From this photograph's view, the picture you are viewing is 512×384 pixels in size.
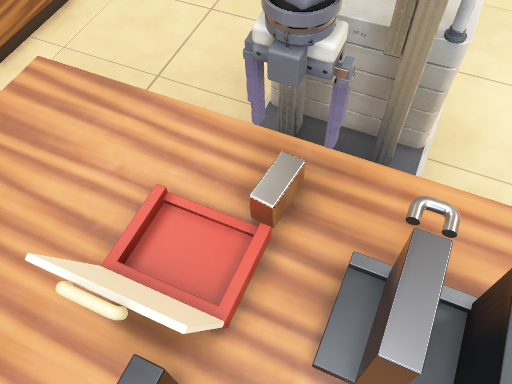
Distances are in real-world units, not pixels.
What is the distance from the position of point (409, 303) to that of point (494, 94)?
1674 mm

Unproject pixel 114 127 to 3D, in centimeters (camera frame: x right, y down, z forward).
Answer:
(-23.5, -10.7, 74.1)

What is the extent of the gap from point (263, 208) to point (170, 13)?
1.840 metres

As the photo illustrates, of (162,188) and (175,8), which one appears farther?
(175,8)

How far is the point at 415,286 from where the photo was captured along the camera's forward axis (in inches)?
16.73

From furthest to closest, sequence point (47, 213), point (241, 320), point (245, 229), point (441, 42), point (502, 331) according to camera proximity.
point (441, 42) > point (47, 213) > point (245, 229) > point (241, 320) > point (502, 331)

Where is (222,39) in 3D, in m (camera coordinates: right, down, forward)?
(-0.153, -0.694, 2.033)

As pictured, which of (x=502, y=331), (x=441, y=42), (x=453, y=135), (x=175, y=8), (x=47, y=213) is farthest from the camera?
(x=175, y=8)

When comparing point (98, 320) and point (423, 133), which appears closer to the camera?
point (98, 320)

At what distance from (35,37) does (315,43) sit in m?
2.095

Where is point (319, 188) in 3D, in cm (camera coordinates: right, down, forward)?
(9.4, -0.5, 66.2)

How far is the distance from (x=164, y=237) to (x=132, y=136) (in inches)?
8.08

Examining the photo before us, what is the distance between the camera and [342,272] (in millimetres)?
589

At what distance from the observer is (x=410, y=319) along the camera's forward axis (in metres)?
0.408

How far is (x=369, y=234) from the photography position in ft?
2.028

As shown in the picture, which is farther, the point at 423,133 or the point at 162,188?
the point at 423,133

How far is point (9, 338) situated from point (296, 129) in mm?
1018

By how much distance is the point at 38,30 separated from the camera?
6.932 feet

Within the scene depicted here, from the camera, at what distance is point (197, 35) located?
2054 millimetres

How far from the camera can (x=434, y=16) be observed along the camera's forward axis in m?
0.906

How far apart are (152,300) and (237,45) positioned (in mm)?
1730

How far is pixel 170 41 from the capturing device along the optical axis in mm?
2037

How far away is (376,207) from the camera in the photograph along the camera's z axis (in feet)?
2.104
